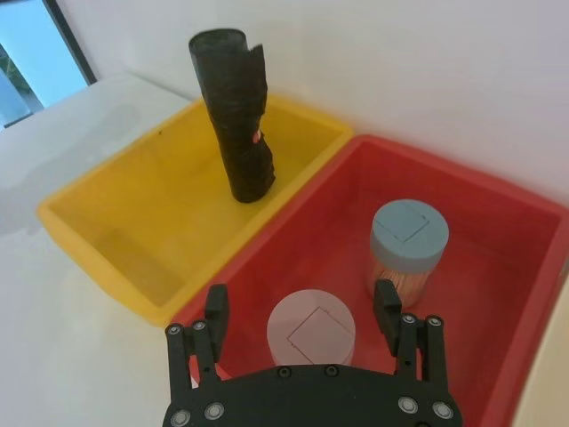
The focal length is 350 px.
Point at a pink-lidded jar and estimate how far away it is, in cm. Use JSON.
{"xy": [311, 331], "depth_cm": 20.7}
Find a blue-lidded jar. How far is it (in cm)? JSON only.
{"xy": [407, 241], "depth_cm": 24.3}
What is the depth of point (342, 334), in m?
0.204
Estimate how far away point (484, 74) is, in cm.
27.3
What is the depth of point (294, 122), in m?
0.405
